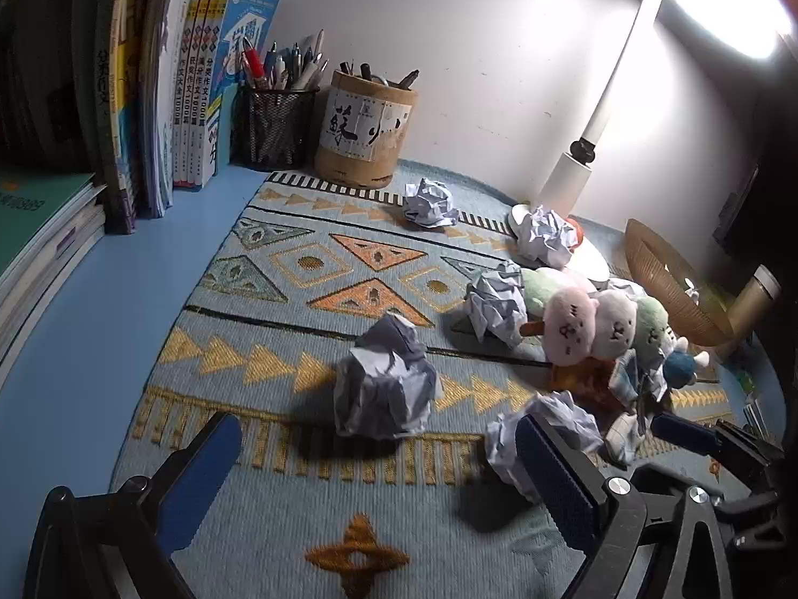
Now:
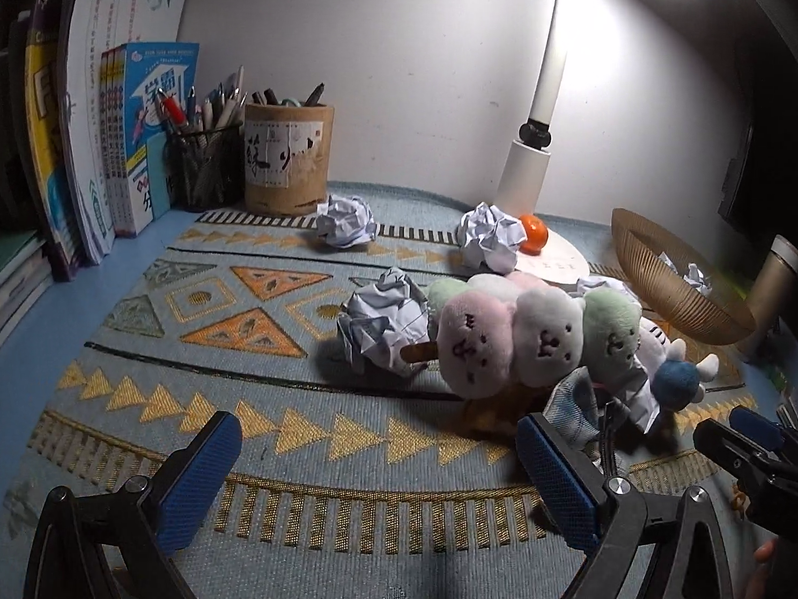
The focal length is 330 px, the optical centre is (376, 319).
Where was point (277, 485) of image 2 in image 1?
[447, 436]
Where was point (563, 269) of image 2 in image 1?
[592, 268]
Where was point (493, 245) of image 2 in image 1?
[556, 245]
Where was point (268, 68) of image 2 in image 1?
[349, 38]
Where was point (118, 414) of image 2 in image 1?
[263, 386]
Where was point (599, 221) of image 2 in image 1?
[611, 226]
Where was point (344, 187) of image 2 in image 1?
[405, 166]
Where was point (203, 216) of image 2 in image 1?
[274, 176]
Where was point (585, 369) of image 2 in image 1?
[634, 350]
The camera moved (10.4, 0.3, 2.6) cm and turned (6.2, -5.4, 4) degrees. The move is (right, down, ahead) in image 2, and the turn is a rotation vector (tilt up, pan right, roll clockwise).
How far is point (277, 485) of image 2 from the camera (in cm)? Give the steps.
Match in image 1: (447, 436)
Lens distortion: too large to triangulate
Estimated depth ≈ 13.1 cm
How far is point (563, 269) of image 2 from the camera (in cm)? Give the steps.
Match in image 1: (592, 268)
Lens distortion: too large to triangulate
Estimated depth ≈ 29.4 cm
